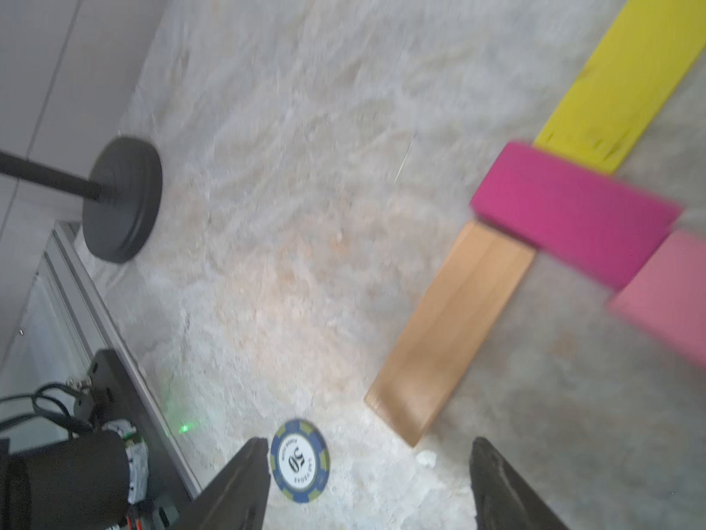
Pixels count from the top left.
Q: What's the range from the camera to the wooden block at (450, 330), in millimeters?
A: 123
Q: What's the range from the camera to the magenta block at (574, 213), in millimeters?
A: 106
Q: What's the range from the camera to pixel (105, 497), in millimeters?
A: 195
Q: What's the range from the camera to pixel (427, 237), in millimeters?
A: 148
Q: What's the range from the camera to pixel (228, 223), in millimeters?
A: 231
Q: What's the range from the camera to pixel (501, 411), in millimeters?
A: 120
